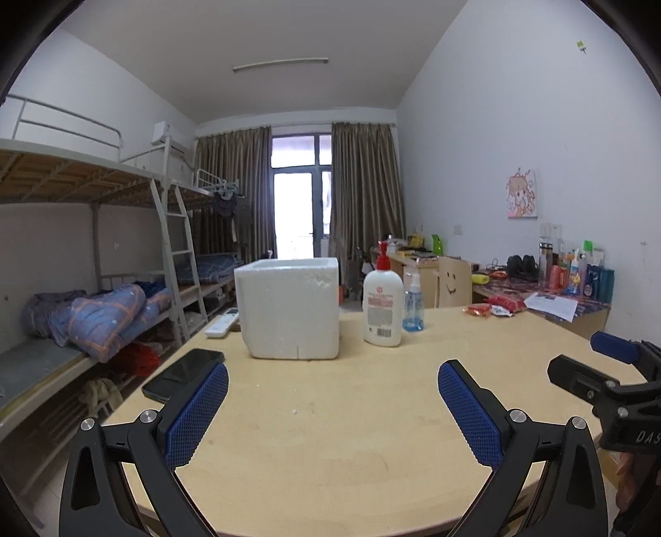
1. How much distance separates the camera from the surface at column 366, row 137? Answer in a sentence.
The surface at column 366, row 137 has a depth from the camera of 3.50 m.
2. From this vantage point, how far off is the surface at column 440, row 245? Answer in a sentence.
The camera sees the surface at column 440, row 245 at a depth of 2.50 m.
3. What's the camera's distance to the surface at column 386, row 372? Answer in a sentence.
The estimated depth of the surface at column 386, row 372 from the camera is 0.39 m.
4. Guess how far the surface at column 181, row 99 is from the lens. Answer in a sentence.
The distance from the camera to the surface at column 181, row 99 comes out to 2.45 m.
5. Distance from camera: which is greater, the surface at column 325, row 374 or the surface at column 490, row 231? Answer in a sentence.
Of the surface at column 325, row 374 and the surface at column 490, row 231, the one with the larger depth is the surface at column 490, row 231.
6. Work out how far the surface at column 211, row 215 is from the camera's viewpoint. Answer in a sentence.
In camera coordinates, the surface at column 211, row 215 has a depth of 3.64 m.
